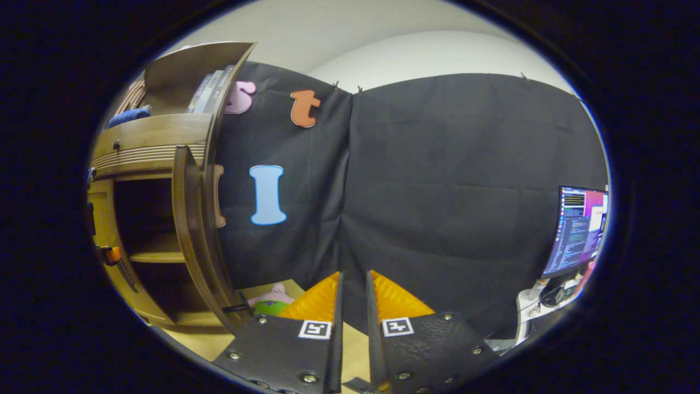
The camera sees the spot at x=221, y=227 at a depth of 59.4 cm.
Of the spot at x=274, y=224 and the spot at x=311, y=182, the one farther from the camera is the spot at x=311, y=182.
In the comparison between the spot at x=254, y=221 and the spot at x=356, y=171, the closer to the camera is the spot at x=254, y=221.
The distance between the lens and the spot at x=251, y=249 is 69.3 cm.
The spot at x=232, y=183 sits 62.5 cm from the camera.
